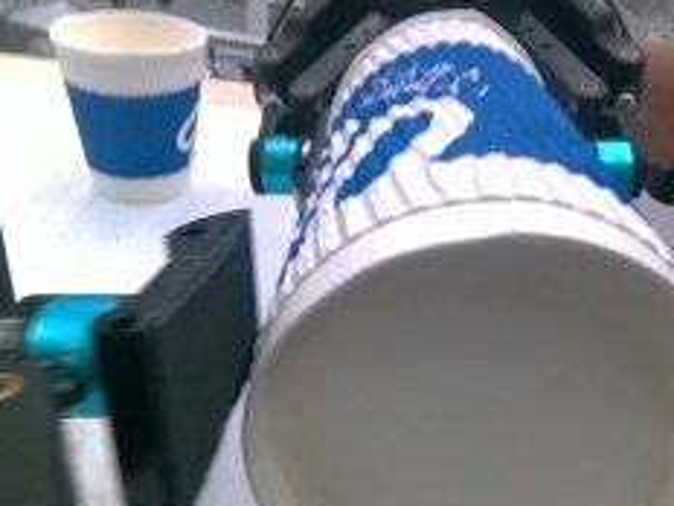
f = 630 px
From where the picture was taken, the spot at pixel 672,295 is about 6.3 centimeters away.
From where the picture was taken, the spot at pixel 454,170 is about 7.3 centimeters away.
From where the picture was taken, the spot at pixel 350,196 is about 7.8 centimeters away.
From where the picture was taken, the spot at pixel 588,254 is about 6.2 centimeters away.
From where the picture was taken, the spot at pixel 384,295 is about 6.7 centimeters away.
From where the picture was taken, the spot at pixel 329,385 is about 7.2 centimeters away.
